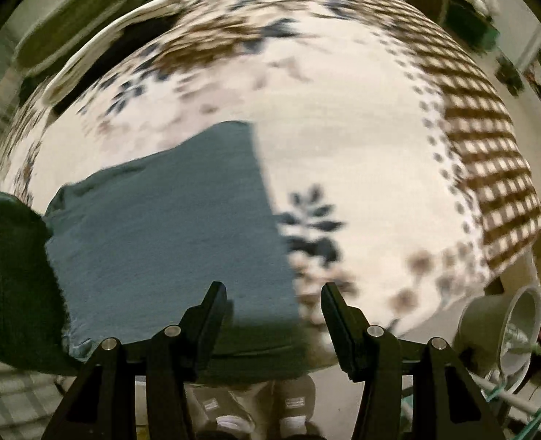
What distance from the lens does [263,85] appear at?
0.20 meters

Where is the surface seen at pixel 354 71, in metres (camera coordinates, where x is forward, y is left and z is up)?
(0.197, -0.092, 0.166)

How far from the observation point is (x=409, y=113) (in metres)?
0.18

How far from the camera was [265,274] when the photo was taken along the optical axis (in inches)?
6.66

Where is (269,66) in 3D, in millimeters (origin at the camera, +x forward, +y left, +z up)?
(208, 1, 172)

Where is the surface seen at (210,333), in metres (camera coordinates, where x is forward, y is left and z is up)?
(0.080, 0.025, -0.046)

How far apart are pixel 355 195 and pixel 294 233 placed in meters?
0.06

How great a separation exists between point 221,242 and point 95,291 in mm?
170

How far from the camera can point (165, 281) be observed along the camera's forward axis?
6.95 inches

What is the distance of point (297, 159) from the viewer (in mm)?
191

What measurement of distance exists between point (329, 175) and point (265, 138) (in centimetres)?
6.6

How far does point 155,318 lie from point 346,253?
0.583 ft

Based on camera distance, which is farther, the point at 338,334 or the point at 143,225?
the point at 143,225

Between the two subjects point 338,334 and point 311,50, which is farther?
point 311,50

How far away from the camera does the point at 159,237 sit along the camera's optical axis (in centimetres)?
18.5

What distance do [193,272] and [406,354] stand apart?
162 millimetres

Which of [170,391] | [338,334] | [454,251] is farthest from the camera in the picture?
[454,251]

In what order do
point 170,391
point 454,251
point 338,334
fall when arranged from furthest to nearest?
1. point 454,251
2. point 338,334
3. point 170,391

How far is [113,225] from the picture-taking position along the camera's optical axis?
196 millimetres

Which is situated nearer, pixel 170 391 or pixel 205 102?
pixel 170 391

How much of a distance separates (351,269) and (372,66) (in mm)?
228

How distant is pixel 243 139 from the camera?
0.641ft

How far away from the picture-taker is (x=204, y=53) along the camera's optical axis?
22.4 centimetres
